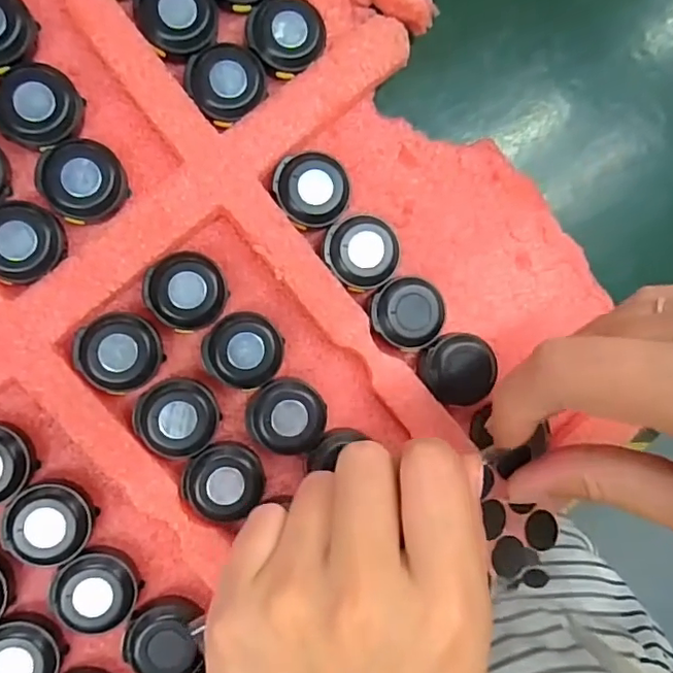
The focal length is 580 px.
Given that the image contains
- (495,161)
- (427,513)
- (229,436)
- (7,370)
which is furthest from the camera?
(495,161)

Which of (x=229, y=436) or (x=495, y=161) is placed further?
(x=495, y=161)

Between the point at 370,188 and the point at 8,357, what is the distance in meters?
0.153

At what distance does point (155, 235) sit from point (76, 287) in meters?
0.034

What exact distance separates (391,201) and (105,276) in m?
0.118

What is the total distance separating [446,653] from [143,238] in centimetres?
16.6

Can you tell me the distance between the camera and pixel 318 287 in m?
0.224

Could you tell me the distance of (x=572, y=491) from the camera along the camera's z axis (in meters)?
0.182

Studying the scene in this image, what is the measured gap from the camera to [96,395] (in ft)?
0.684

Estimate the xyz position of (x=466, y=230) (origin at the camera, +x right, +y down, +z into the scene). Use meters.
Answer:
(0.055, -0.046, 0.249)

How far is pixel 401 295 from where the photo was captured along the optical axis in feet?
0.755

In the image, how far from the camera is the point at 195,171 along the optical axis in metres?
0.214

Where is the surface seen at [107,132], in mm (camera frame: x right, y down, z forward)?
(-89, -79, 219)

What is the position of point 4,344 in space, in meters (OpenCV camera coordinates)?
(-0.119, 0.003, 0.200)

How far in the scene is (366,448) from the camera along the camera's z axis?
176 mm

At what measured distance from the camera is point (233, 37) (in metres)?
0.229

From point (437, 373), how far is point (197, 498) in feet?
0.348

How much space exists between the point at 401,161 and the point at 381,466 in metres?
0.133

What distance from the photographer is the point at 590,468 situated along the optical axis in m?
0.179

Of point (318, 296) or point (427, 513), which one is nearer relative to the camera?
point (427, 513)

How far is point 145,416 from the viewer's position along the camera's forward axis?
0.212m

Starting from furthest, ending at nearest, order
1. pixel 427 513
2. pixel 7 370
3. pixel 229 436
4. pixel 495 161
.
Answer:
1. pixel 495 161
2. pixel 229 436
3. pixel 7 370
4. pixel 427 513

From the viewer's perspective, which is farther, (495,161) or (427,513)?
(495,161)
